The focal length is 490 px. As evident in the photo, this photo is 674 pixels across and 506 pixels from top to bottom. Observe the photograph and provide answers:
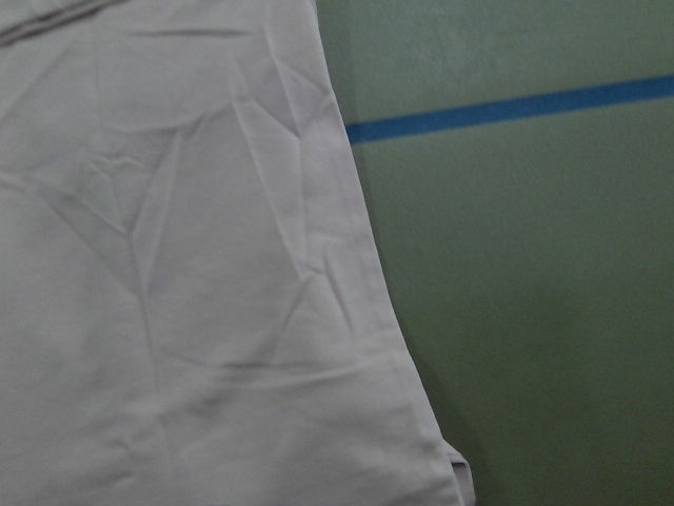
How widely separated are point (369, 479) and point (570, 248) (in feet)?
0.429

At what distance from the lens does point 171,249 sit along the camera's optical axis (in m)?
0.222

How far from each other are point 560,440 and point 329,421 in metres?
0.097

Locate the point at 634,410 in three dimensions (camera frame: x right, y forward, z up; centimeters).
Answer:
(12.3, 20.1, -6.6)

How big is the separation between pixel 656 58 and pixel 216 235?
0.700ft

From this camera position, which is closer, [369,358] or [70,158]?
[369,358]

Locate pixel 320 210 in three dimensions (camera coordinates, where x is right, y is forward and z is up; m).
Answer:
(-0.008, 0.220, 0.019)

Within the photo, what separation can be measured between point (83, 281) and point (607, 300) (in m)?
0.232

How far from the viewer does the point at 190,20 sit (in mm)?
235

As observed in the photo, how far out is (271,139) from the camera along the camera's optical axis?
22.5cm

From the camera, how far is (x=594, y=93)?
0.217 meters

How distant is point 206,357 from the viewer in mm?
215

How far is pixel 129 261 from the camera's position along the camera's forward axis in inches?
8.78

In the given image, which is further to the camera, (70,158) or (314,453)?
(70,158)

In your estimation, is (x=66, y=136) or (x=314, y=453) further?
(x=66, y=136)

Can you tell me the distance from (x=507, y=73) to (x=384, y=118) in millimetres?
59

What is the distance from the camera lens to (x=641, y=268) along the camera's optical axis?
20.7 cm

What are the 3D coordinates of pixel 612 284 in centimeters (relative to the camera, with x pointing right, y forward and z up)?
(11.7, 20.7, -1.4)

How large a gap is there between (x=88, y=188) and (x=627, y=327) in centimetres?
24.8

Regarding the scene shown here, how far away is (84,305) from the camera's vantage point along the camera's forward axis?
222mm

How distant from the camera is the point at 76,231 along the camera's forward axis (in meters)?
0.227
